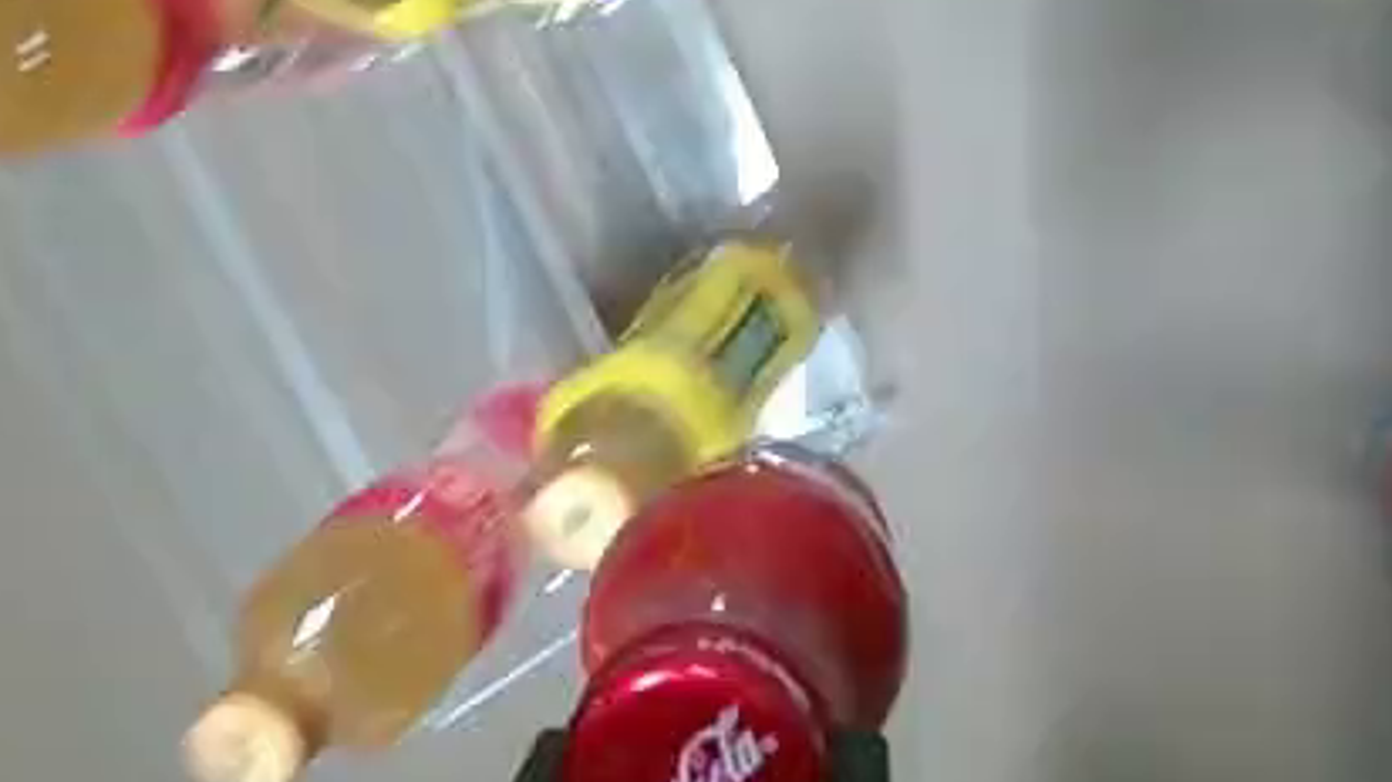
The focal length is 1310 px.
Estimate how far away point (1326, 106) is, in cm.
50.5
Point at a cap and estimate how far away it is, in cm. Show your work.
Location: (692, 760)
Edges: (557, 771), (824, 771)
Apparent size = 824 - 557 = 267 px
True size ~ 2.8 cm
Distance = focal length * true size / apparent size = 1310 * 2.8 / 267 = 13.7 cm
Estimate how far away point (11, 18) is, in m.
0.325
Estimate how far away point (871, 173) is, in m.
0.551
